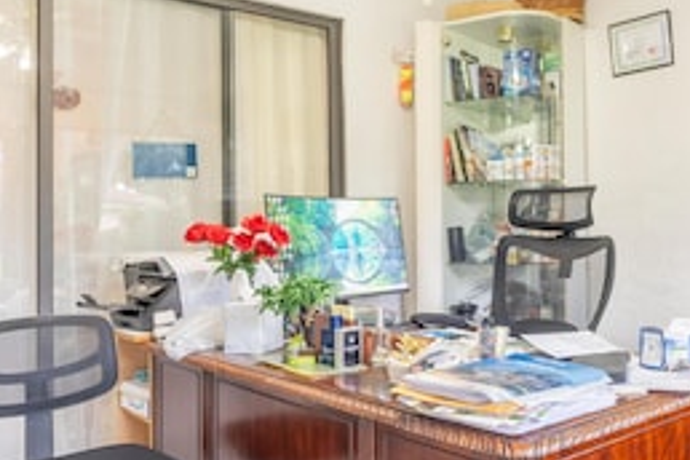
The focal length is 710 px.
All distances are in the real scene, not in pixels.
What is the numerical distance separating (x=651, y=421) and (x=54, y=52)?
2466 millimetres

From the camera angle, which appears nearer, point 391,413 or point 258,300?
point 391,413

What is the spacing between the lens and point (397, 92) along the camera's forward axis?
3675 millimetres

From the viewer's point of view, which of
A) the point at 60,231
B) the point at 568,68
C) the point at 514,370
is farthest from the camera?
the point at 568,68

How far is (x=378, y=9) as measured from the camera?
361cm

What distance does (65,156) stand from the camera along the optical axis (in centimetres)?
284

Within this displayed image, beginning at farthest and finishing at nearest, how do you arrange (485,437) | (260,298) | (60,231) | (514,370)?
(60,231), (260,298), (514,370), (485,437)

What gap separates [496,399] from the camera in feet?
4.00

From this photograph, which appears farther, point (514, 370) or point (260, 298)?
point (260, 298)

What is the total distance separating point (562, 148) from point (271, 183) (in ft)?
4.65

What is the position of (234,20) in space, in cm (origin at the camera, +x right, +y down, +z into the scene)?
(-47, -94, 324)

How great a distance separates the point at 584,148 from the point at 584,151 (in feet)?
0.04

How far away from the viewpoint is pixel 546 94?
3455mm

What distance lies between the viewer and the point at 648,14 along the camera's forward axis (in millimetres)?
3163

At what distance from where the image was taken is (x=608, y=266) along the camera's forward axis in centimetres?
264

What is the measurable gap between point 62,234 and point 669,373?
7.31 feet

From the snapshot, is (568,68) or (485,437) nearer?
(485,437)

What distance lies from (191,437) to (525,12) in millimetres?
2425

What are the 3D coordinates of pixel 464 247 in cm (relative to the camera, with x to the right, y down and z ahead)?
(63, 9, 357)

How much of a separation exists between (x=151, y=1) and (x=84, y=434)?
5.69 ft

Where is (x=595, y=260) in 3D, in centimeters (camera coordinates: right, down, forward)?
(112, 13, 301)

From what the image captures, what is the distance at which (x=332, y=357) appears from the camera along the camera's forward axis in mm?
1776

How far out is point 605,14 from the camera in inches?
133
